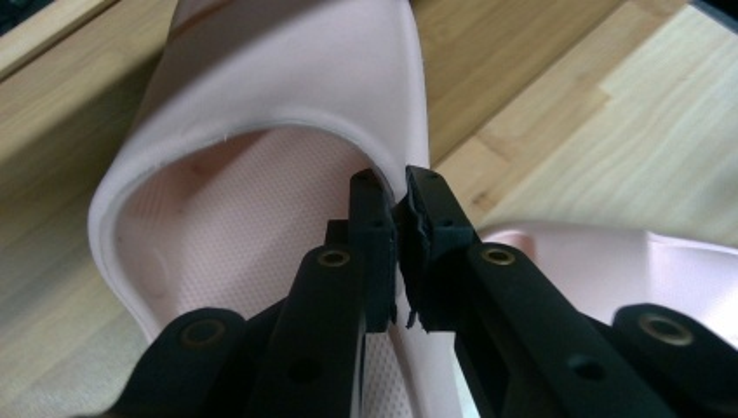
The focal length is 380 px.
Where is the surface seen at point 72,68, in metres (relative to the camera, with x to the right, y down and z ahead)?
(-0.299, -0.141, 0.377)

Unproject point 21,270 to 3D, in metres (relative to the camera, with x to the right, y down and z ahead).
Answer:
(-0.307, 0.054, 0.331)

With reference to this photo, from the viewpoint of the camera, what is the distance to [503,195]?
0.35 metres

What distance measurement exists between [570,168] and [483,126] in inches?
3.51

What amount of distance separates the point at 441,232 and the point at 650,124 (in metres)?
0.38

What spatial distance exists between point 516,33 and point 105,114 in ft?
1.38

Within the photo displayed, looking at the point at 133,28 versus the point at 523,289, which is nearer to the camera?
the point at 523,289

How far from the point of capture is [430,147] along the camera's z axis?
0.37m

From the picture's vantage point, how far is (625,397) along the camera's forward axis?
46 millimetres

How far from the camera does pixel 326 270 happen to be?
7.4cm

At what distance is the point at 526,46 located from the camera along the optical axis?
0.39m

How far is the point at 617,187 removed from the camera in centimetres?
34.3

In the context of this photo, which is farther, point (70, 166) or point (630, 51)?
point (630, 51)

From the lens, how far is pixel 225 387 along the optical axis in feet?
0.18

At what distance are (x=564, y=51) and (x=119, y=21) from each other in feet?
1.50

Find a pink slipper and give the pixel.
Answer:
(288, 112)

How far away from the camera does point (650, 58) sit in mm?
375

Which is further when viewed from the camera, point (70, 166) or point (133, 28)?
point (133, 28)
